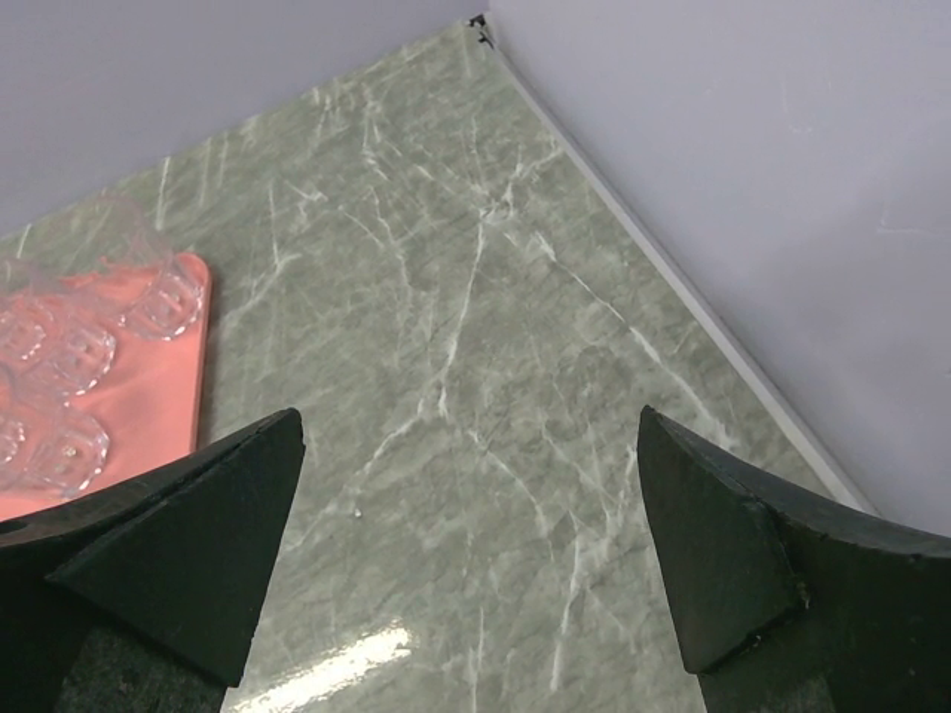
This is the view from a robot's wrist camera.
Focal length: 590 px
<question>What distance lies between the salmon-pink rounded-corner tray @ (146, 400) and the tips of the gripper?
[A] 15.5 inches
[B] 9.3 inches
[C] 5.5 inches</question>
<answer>[A]</answer>
